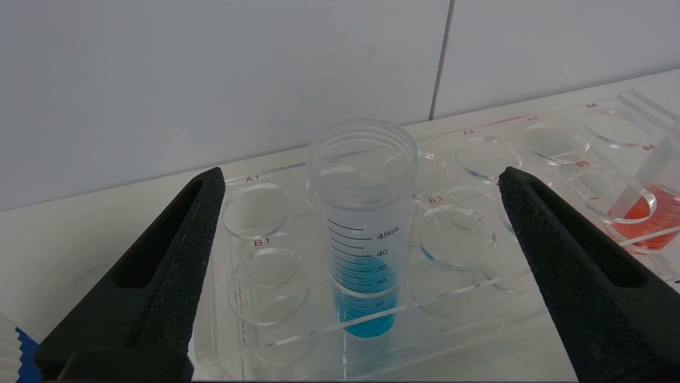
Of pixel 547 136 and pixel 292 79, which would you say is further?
pixel 547 136

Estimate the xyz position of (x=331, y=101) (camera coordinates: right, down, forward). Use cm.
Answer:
(-0.6, -6.7, 26.8)

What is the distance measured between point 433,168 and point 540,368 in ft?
0.417

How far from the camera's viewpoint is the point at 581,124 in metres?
0.314

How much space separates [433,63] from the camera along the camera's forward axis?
271mm

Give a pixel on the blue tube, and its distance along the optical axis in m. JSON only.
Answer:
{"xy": [363, 225], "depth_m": 0.098}

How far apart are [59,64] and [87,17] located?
35 mm

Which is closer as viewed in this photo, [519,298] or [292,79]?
[519,298]

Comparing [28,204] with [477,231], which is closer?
[477,231]

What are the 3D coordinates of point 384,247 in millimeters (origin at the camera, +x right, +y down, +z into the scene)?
(13, 16, 107)

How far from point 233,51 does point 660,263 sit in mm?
292

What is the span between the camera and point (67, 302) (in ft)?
0.702

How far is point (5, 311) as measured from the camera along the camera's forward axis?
210 mm

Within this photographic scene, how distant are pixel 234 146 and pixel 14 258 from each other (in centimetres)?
16.2

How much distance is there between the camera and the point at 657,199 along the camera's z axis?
0.160 m

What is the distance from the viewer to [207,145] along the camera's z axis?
266mm

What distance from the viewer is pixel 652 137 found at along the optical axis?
30.3 cm

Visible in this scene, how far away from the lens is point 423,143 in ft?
0.934
